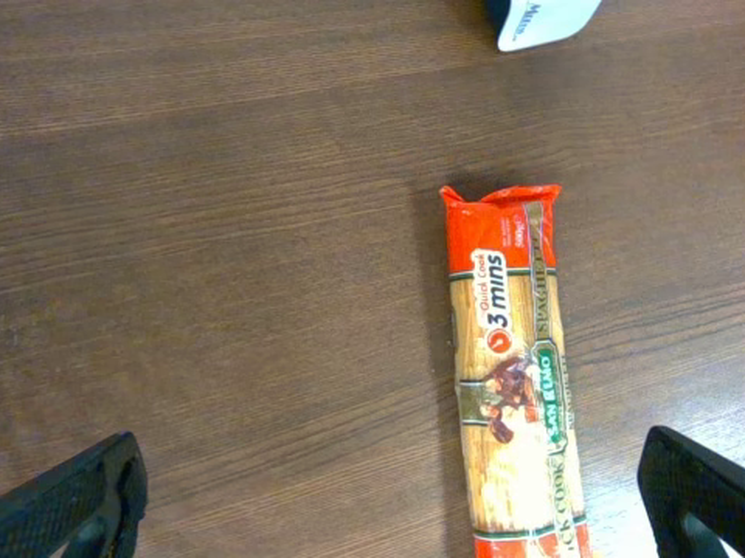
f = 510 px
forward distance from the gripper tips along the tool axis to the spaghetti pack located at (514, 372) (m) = 0.22
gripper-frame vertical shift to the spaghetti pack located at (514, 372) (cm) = down: 14
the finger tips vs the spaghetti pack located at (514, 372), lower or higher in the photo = lower
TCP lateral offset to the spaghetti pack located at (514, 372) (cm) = right: 8
